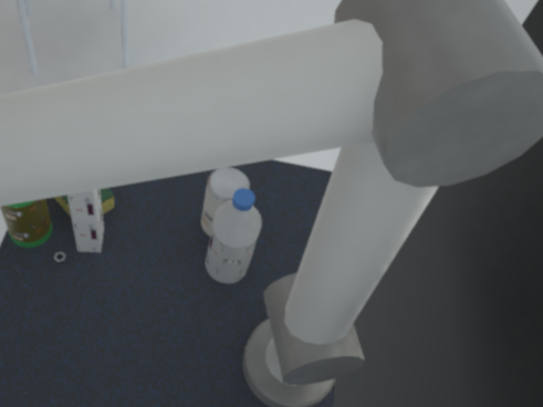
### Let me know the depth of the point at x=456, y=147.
approximately 13.8 inches

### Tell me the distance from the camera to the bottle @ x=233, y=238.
approximately 31.9 inches

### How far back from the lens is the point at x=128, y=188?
approximately 38.9 inches

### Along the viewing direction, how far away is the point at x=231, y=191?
approximately 34.4 inches

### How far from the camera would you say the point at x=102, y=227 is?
approximately 35.7 inches

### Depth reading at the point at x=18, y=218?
approximately 32.3 inches

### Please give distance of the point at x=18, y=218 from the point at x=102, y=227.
approximately 5.2 inches

